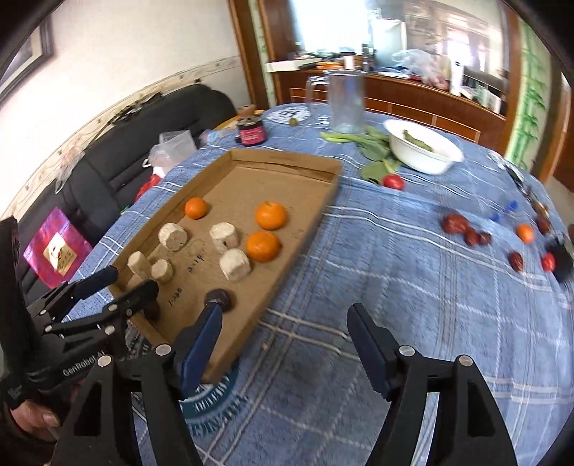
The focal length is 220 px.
Tell me how far into the scene the spot at <258, 329> sits, measured from the camera. [millimeters]
About 192 mm from the camera.

In terms of distance from the camera, does the spot at <121, 136> exceed the spot at <181, 350>? Yes or no?
yes

The spot at <136, 150> is it farther from camera than the spot at <398, 122>? Yes or no?
yes

what is distance of the spot at <100, 204> to the camera
[millimeters]
It's 787 mm away.

